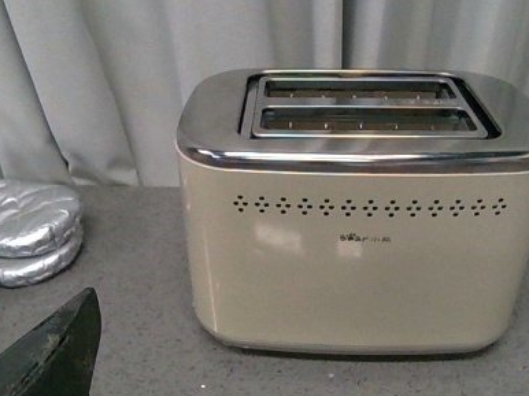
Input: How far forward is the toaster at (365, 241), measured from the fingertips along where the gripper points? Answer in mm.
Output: 207 mm
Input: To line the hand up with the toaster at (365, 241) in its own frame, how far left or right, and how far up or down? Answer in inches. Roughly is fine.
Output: right by 2 in / down by 5 in
